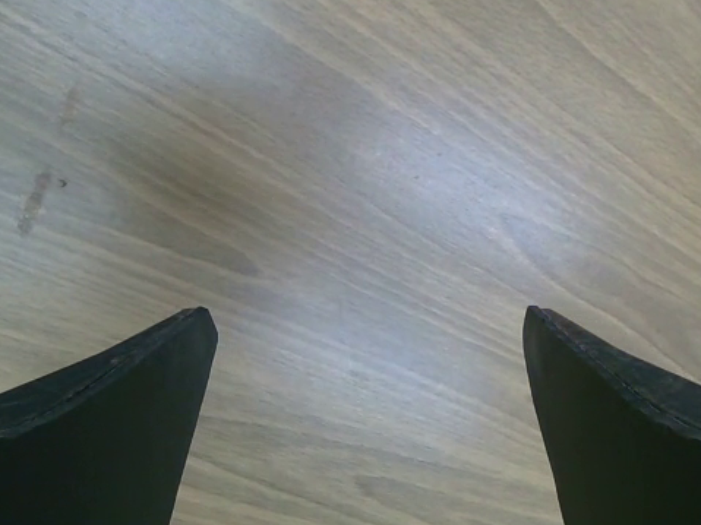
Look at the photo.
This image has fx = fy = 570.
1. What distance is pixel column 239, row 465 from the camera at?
around 24.4 cm
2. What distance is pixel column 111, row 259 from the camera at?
around 20.8 cm
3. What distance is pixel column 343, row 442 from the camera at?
around 25.5 cm
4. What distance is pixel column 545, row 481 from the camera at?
around 29.4 cm
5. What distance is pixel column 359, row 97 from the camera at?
around 21.5 cm
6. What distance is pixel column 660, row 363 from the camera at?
around 29.3 cm
